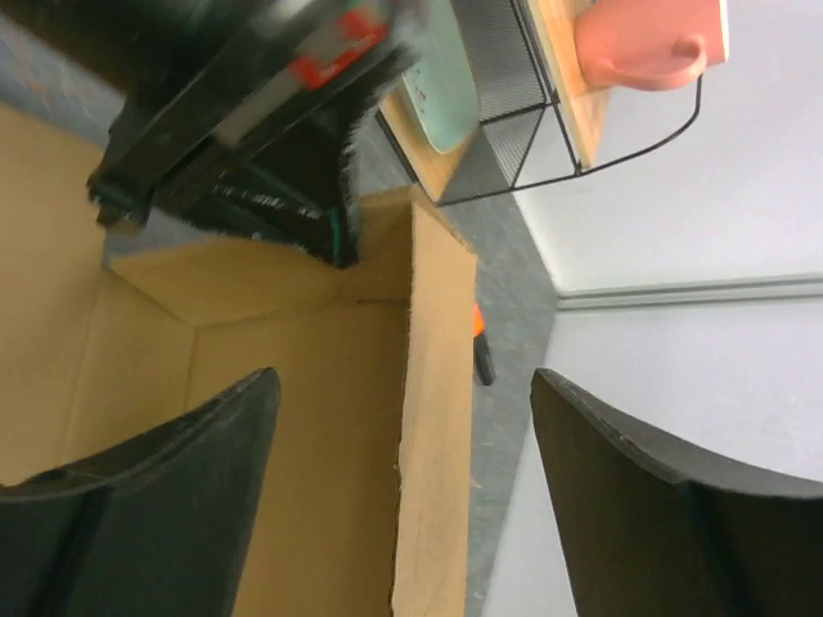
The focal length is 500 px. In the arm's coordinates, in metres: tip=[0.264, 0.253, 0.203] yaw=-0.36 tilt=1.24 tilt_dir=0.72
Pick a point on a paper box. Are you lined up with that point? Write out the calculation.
Paper box: pixel (116, 350)
Going straight down, the gripper lands at: (106, 378)
Gap right in the picture ≈ 0.004 m
Gap up in the picture ≈ 0.015 m
Picture right, in the arm's axes = (cos(yaw), sin(yaw)) = (cos(-0.36), sin(-0.36)) = (0.936, -0.352)
Picture up, in the arm's axes = (-sin(yaw), cos(yaw)) = (0.352, 0.936)
Move = gap right × picture right + gap up × picture up = 0.004 × (0.936, -0.352) + 0.015 × (0.352, 0.936) = (0.009, 0.013) m
New position = tip + move = (0.264, 0.253) + (0.009, 0.013) = (0.273, 0.266) m
Length of the move = √(0.009² + 0.013²) = 0.016 m
Lined up (within 0.02 m)? 0.016 < 0.02, so yes
